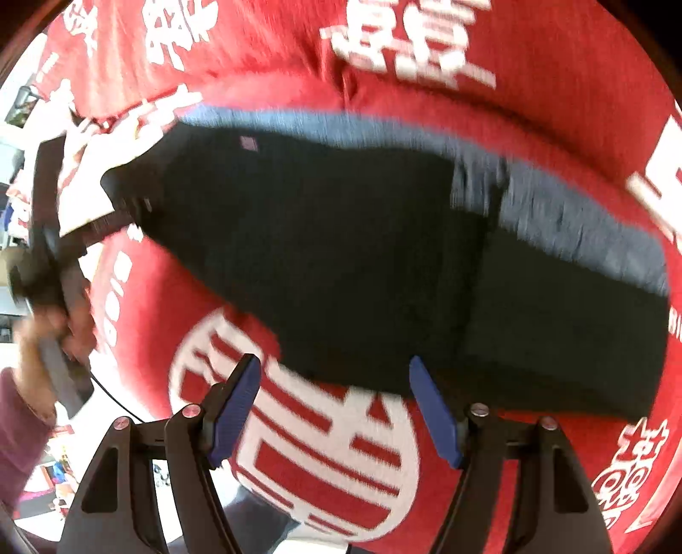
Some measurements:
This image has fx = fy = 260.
1. I'd like to know the distance between pixel (479, 142) and pixel (334, 282). Measure in cm.
Just about 19 centimetres.
2. If you measured from the camera, would pixel (479, 142) or pixel (438, 385) be closer?
Going with pixel (438, 385).
3. Is pixel (334, 282) in front of pixel (401, 98), as seen from the camera?
yep
4. depth of pixel (255, 368)
Measure in cm.
Looks like 11 centimetres.
5. how far away is pixel (507, 194) from pixel (306, 425)
Measure in cm.
Looks like 22 centimetres.
6. Which is at less depth: pixel (306, 425) or pixel (507, 194)?
That's pixel (507, 194).
